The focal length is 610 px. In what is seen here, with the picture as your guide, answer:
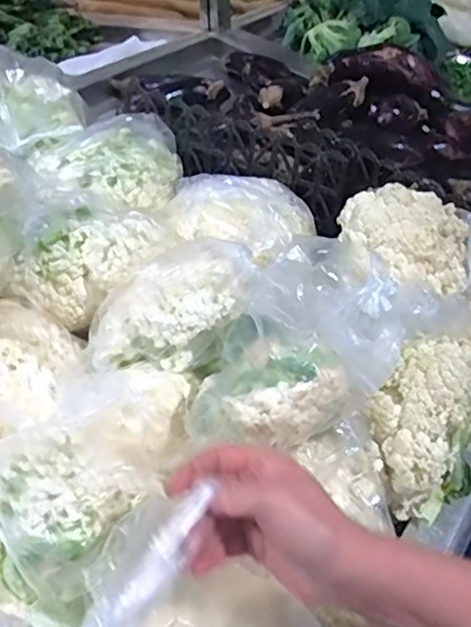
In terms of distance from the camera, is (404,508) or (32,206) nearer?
(404,508)

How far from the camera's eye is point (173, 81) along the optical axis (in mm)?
1230

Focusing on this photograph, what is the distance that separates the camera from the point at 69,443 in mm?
541

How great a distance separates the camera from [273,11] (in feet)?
5.283

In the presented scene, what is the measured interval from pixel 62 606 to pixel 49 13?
4.894 feet

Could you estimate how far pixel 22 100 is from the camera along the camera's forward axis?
929 mm

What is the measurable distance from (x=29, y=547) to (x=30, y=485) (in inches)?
1.81

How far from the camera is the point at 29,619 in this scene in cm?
49.9

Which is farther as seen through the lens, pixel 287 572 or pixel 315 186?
pixel 315 186

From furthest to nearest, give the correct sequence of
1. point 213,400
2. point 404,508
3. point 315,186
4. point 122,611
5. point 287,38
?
point 287,38 > point 315,186 > point 404,508 > point 213,400 > point 122,611

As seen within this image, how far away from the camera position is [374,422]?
1.993 feet

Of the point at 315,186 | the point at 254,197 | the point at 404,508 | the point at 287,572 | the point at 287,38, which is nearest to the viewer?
the point at 287,572

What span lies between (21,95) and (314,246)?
0.533m

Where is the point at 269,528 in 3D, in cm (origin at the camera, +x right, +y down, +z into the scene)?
(2.1, 13.1, 38.5)

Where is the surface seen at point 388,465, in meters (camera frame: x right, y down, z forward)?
(0.152, 0.151, 0.613)

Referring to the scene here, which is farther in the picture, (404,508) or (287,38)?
(287,38)

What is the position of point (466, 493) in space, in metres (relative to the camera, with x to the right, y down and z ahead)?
(0.238, 0.185, 0.632)

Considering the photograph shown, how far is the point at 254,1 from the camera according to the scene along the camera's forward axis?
1.607 metres

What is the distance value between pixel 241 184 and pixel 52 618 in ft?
1.762

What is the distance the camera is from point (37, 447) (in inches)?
20.22

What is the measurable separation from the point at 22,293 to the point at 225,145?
1.237 feet

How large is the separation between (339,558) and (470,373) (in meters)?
0.302

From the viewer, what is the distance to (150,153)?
0.879m
